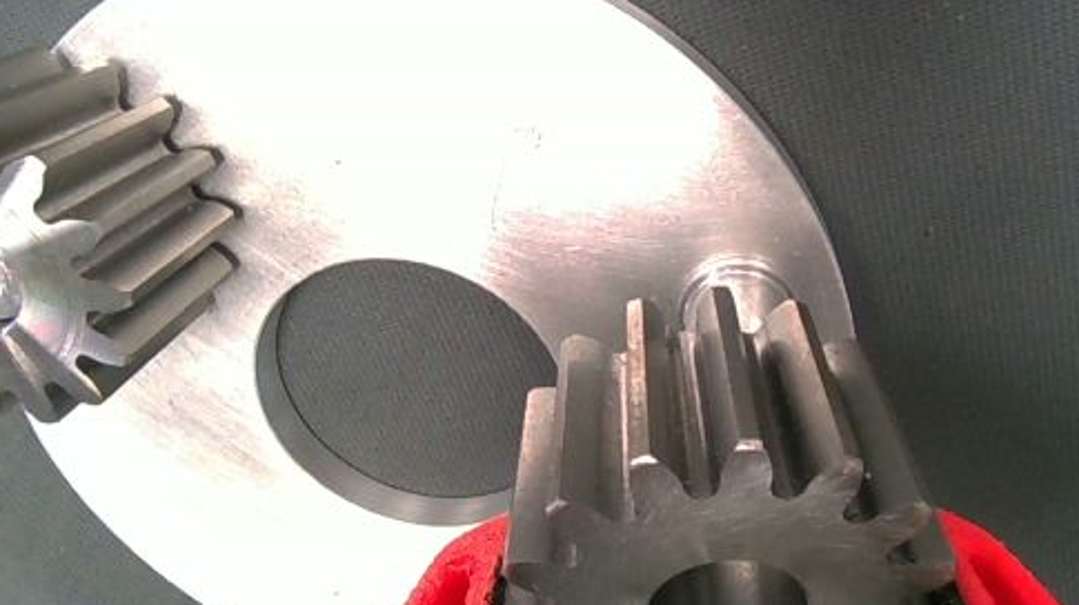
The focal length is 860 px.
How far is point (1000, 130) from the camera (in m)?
0.114
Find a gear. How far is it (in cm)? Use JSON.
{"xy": [67, 254], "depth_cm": 9.6}
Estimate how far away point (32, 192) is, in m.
0.093
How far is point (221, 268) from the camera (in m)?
0.122
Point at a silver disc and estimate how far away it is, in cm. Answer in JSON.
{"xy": [443, 103], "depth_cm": 11.2}
